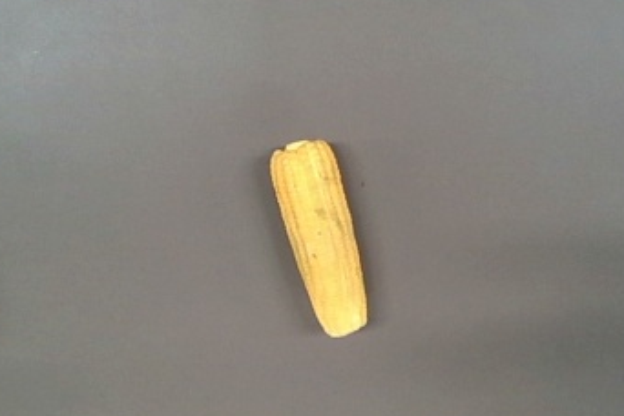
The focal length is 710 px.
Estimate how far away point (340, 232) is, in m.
0.54
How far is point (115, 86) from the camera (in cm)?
55.9
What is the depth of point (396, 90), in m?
0.55
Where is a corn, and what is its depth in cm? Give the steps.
Position in the image: (303, 170)
Edges: (297, 141), (345, 334)
Size in pixels = sqrt((345 - 297)**2 + (334 - 141)**2) = 199 px
True size ~ 15.5 cm
Distance from the camera = focal length * true size / size in pixels = 710 * 15.5 / 199 = 55.3 cm
